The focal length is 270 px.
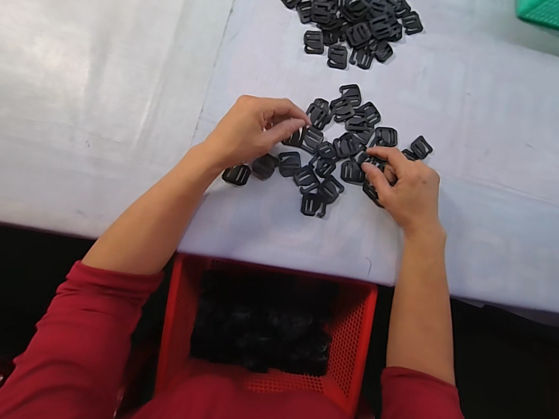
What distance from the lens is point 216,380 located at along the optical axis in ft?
0.90

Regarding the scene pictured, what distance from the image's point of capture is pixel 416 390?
1.006 feet

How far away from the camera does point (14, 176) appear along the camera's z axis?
0.33 meters

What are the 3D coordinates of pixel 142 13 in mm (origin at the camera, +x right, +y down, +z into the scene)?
(-197, -283, 387)

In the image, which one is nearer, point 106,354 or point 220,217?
point 106,354

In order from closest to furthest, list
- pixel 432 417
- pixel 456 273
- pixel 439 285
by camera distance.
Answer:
pixel 432 417, pixel 439 285, pixel 456 273

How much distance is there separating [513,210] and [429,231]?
194mm

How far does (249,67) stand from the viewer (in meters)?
0.40

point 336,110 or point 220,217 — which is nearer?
point 220,217

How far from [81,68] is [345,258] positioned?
446mm

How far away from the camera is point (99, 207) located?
1.121 ft

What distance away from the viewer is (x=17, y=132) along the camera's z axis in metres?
0.34

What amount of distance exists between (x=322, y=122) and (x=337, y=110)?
0.100 ft

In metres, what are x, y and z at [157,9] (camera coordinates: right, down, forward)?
(-0.177, -0.291, 0.390)

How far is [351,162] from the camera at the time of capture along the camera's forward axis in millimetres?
389

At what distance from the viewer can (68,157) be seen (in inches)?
13.56

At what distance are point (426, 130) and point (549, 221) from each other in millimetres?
243

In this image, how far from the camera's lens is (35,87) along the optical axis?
35.7 cm

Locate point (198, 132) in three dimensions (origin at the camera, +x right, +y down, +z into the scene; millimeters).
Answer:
(-113, -108, 374)

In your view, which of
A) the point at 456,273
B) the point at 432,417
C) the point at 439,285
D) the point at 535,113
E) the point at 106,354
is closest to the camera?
the point at 106,354

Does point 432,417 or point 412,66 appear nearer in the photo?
point 432,417

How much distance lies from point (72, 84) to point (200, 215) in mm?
248

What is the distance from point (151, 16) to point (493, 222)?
1.948ft
